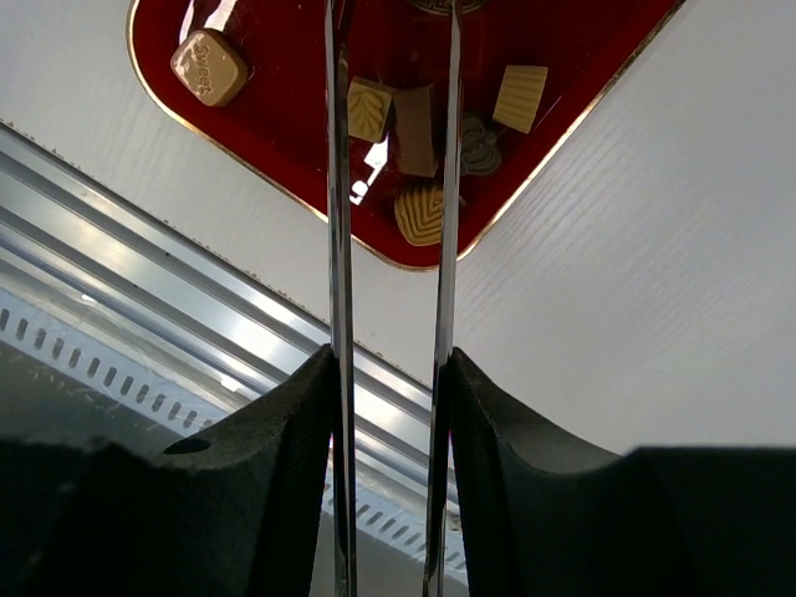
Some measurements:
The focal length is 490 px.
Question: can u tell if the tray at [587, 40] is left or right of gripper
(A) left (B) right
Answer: (B) right

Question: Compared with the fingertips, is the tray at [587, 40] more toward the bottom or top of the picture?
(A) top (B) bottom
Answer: (A) top

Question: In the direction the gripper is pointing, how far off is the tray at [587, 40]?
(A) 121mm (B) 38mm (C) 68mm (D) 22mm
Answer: (A) 121mm

